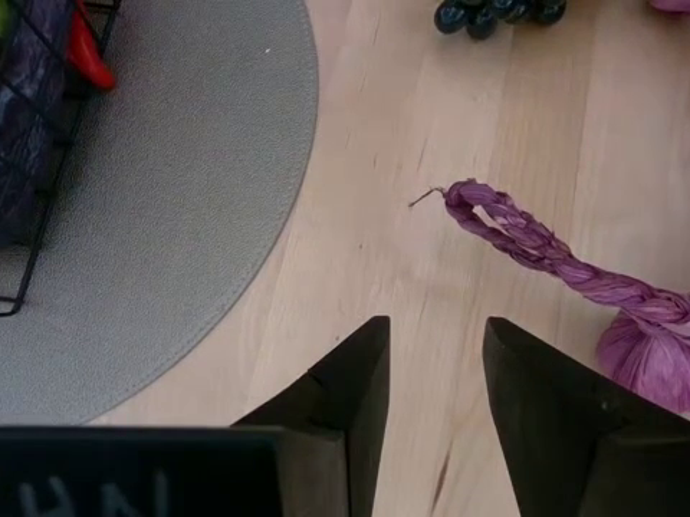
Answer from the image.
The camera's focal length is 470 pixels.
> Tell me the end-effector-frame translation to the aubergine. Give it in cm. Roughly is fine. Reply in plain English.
Estimate: 19 cm to the left, 4 cm up and 12 cm forward.
